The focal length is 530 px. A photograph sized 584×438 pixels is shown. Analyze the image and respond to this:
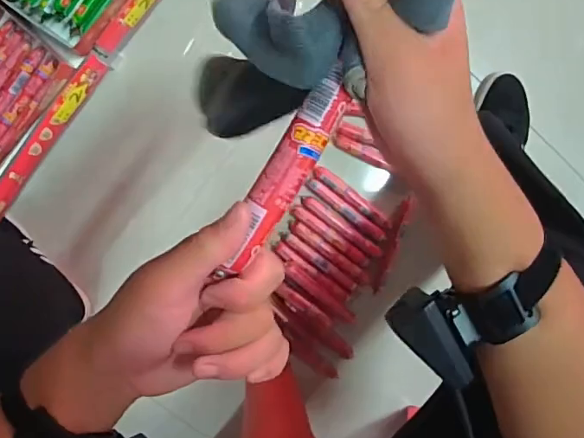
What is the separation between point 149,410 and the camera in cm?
89.6

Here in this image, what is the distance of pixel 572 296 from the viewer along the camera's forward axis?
29.4 cm

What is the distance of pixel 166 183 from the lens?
2.912 feet

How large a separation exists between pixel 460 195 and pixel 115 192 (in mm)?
738

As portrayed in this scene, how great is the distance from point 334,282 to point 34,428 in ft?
2.159

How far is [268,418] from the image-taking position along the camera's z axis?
0.743 meters

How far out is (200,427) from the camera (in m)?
0.936

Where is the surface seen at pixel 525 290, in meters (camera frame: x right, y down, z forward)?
(0.135, 0.043, 0.283)

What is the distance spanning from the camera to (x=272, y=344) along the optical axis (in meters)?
0.291

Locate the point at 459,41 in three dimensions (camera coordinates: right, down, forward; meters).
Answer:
(0.087, -0.085, 0.248)

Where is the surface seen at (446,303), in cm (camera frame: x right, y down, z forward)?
(9.6, 5.3, 31.5)

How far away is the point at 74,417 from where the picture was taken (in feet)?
0.972

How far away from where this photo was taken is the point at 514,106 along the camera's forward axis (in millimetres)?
873

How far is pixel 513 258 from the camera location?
28.4cm
